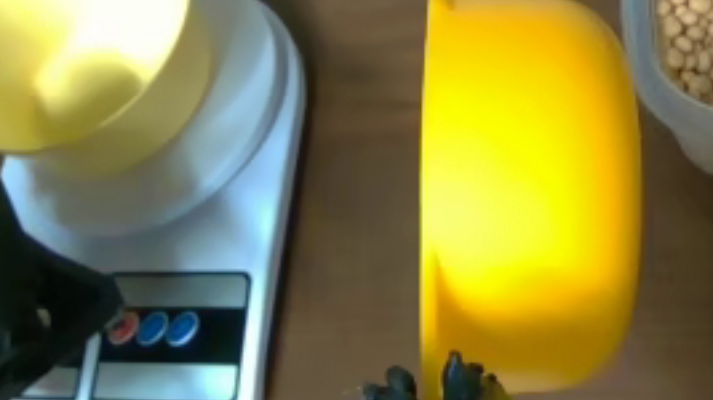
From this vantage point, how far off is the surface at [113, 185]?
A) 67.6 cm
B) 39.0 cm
B) 39.0 cm
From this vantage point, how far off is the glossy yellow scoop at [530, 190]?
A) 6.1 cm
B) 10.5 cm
B) 10.5 cm
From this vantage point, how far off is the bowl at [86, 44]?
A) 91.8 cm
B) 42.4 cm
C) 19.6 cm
B) 42.4 cm
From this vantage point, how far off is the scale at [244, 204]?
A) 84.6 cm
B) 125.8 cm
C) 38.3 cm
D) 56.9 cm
C) 38.3 cm
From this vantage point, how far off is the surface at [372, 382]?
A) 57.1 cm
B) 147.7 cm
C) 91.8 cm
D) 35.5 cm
D) 35.5 cm
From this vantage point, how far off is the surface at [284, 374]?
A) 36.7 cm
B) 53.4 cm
A) 36.7 cm
